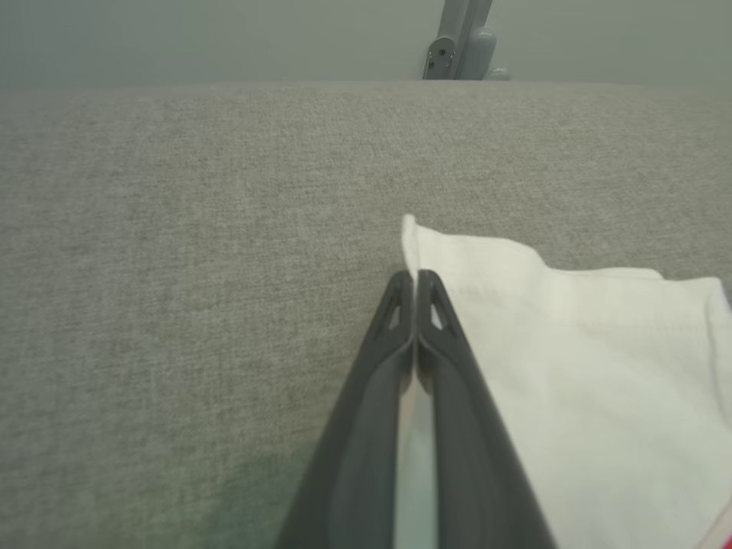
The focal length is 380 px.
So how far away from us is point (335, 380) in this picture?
approx. 0.112 m
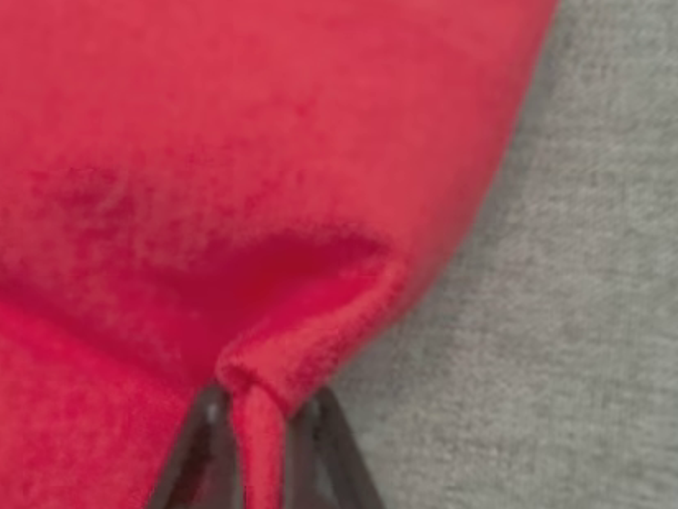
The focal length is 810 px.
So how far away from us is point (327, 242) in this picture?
approx. 0.089 m
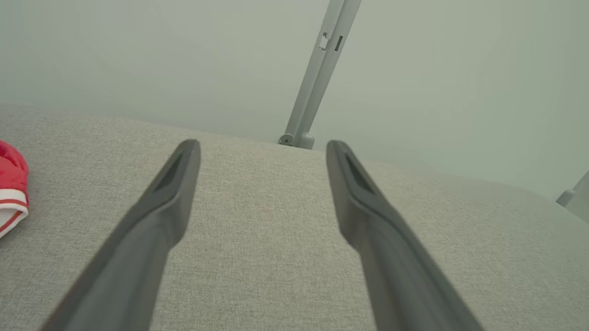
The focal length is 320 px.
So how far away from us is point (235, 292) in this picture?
approx. 0.260 m
